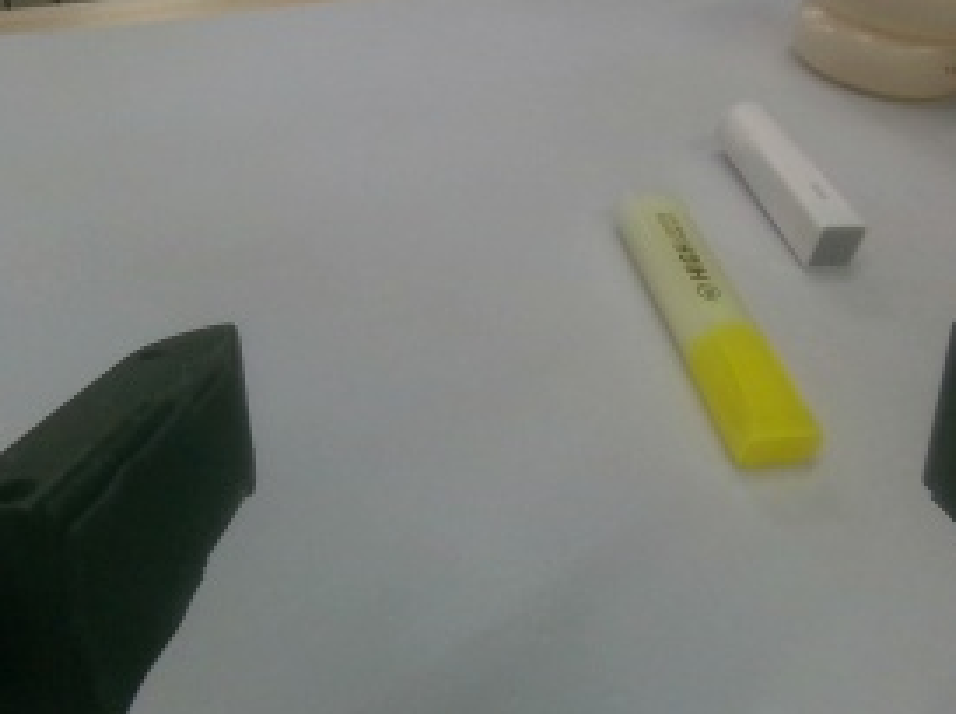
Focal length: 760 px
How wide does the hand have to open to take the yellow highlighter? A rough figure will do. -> about 2 cm
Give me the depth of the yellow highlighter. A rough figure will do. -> about 20 cm
